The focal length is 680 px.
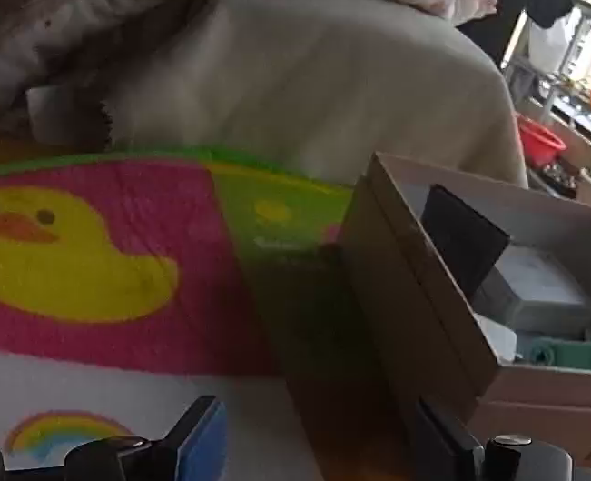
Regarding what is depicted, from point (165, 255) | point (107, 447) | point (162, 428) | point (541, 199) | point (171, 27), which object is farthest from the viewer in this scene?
point (171, 27)

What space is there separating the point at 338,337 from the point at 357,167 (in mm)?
226

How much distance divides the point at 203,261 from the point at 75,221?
0.075 m

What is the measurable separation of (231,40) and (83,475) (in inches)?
16.23

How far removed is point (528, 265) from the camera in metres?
0.433

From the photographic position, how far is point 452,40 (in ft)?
1.770

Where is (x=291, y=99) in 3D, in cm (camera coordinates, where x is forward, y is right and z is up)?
(49.9, -0.3, 10.5)

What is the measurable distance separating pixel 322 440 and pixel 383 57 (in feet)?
1.050

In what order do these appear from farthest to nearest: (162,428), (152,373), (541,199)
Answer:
1. (541,199)
2. (152,373)
3. (162,428)

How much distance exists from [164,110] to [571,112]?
271.6cm

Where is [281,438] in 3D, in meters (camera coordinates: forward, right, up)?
(0.273, -0.006, -0.082)

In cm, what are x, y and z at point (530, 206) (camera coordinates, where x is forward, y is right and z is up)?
(44.1, 15.9, 2.3)

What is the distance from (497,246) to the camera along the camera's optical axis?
354 mm

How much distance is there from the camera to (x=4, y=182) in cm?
37.2

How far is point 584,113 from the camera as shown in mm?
2707

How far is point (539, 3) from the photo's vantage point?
101.73 inches

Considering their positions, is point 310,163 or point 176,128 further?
point 310,163

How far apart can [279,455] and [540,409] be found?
4.21 inches

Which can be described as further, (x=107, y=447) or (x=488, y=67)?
(x=488, y=67)

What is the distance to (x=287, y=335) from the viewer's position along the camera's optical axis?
0.336 m

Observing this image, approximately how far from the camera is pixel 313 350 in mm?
332

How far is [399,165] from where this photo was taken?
410 mm

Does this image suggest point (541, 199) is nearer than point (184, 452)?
No
